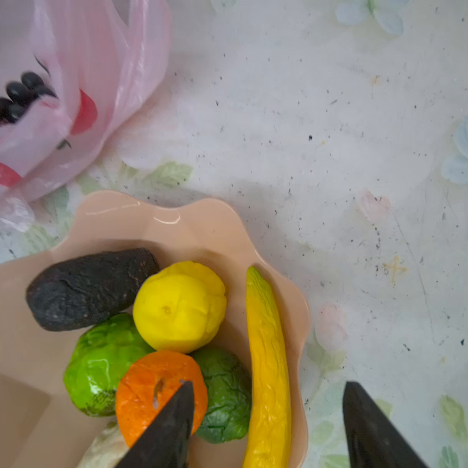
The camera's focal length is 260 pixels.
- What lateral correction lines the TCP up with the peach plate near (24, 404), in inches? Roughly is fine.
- Left 7 in
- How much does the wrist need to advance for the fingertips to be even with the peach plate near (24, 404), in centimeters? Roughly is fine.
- 7 cm
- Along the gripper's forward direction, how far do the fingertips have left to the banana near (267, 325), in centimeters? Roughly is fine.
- 8 cm
